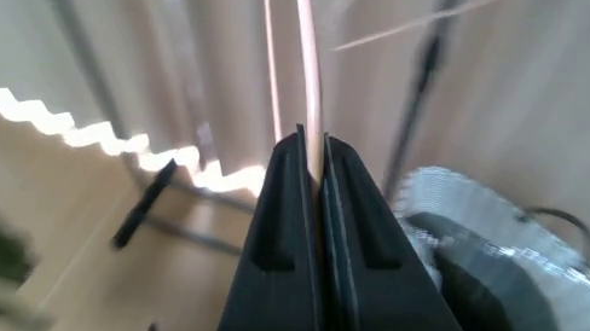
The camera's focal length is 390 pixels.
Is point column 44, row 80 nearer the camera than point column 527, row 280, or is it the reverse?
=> point column 527, row 280
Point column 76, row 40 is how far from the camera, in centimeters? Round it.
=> about 98cm
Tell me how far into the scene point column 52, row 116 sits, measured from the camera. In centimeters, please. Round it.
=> about 130cm
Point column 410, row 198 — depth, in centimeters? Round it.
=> about 97cm
